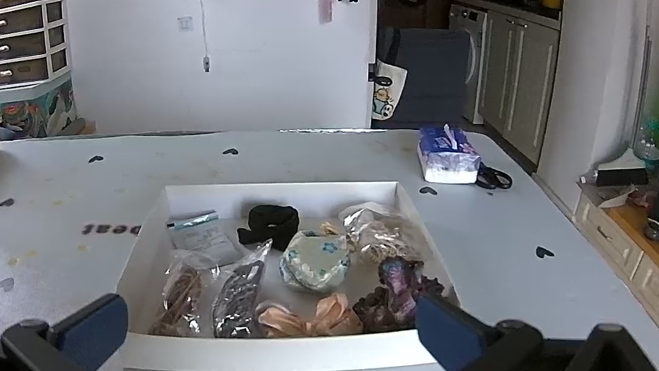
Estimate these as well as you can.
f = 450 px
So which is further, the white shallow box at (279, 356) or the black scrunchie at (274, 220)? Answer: black scrunchie
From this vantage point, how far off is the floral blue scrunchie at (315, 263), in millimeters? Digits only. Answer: 446
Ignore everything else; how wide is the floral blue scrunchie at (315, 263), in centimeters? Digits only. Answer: 7.0
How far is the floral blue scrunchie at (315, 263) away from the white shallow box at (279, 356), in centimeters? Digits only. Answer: 11.5
